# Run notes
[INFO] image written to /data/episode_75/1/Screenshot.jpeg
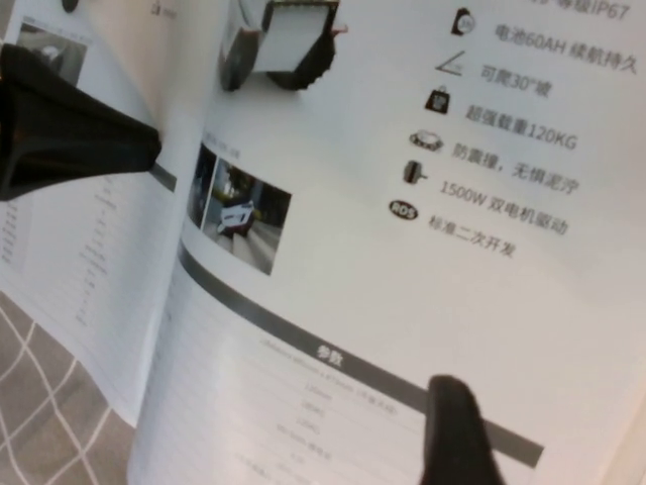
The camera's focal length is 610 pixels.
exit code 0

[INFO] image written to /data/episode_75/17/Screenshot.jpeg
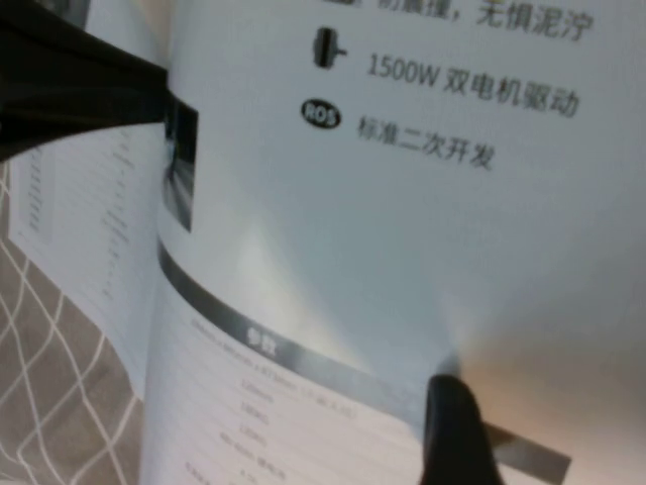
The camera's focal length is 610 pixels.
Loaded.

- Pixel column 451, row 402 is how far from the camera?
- 10.2 cm
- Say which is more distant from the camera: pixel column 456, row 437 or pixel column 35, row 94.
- Pixel column 35, row 94
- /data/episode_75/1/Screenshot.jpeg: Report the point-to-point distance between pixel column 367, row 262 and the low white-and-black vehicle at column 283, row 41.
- 8.7 cm
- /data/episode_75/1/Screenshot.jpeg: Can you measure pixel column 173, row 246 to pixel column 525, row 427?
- 17.2 cm
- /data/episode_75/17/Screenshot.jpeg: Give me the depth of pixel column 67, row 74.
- 22.0 cm
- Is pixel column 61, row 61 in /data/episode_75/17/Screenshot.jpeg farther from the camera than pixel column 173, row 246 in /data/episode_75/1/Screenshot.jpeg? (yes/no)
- No
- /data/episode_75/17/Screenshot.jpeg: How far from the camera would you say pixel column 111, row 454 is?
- 32.3 cm
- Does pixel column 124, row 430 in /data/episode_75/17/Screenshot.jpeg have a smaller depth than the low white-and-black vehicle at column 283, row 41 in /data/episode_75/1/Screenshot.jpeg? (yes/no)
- No
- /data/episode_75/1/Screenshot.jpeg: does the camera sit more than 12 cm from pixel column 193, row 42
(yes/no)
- Yes
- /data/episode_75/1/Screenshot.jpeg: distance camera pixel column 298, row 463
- 23.6 cm
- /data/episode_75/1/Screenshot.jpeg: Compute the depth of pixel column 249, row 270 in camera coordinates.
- 24.4 cm
